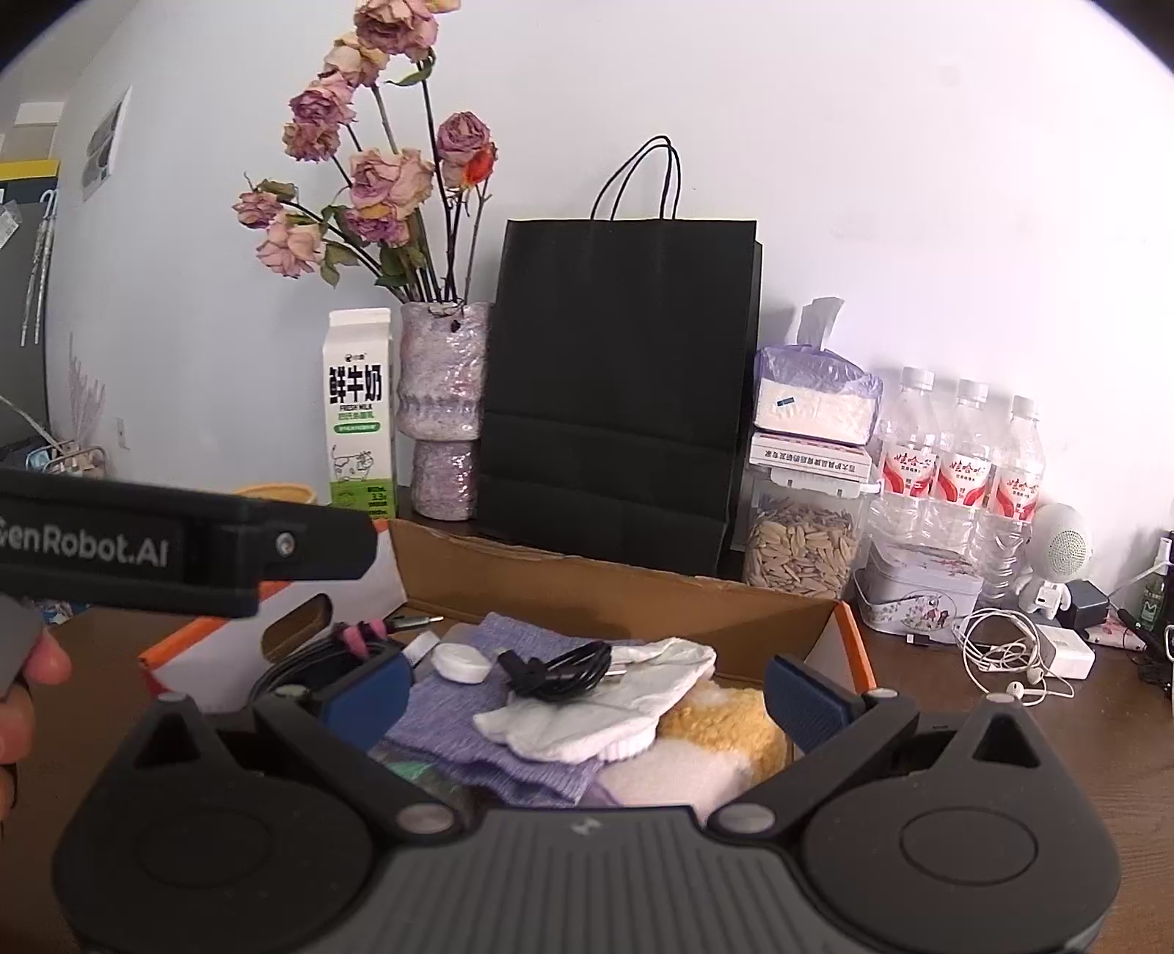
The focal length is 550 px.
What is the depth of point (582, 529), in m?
0.530
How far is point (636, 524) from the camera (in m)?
0.507
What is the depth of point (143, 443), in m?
1.071
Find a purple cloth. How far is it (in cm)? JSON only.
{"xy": [438, 730], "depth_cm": 20.0}
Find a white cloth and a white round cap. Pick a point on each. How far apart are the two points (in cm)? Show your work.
White cloth: at (625, 707), depth ≈ 21.9 cm
White round cap: at (458, 660), depth ≈ 25.1 cm
Offset in the image plane ≈ 7.8 cm
Depth offset = 25.1 - 21.9 = 3.2 cm
Distance = sqrt(offset in the image plane^2 + depth offset^2) = sqrt(7.8^2 + 3.2^2) = 8.4 cm
